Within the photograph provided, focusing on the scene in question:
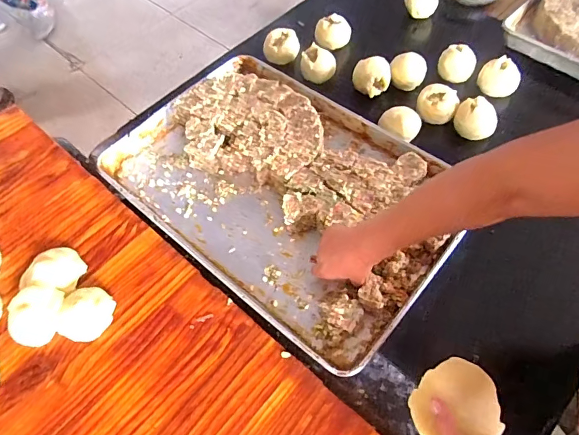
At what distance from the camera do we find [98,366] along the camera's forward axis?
23.37 inches

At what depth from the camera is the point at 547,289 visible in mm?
632

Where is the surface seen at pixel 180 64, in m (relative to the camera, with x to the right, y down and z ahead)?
(-0.553, -0.781, 2.136)

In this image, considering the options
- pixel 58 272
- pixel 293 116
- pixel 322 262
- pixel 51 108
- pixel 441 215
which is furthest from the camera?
pixel 51 108

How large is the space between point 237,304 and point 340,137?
0.406 metres

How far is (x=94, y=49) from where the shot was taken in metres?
2.224

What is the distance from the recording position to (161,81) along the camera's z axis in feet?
6.872

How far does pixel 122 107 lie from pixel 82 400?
167.9 cm

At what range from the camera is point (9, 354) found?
611mm

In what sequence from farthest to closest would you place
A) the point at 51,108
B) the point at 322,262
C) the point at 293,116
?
the point at 51,108, the point at 293,116, the point at 322,262

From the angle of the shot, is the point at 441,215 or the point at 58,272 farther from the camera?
the point at 58,272

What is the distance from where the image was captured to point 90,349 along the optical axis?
1.984 ft

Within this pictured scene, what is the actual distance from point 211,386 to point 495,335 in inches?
18.07

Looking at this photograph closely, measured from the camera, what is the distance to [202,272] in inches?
25.62

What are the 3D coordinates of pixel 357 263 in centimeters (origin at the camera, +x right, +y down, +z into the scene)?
(9.0, 6.1, 53.7)

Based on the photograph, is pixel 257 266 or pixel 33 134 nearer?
pixel 257 266

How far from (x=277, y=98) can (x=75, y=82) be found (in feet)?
5.121

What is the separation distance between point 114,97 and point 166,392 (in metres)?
1.773

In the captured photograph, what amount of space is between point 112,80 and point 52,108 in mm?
304

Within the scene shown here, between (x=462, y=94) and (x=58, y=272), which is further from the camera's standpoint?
(x=462, y=94)

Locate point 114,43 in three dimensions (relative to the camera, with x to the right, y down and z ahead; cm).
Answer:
(-91.6, -91.1, 221.1)

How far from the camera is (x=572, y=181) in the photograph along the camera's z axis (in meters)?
0.332

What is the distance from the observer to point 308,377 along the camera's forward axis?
0.555 m
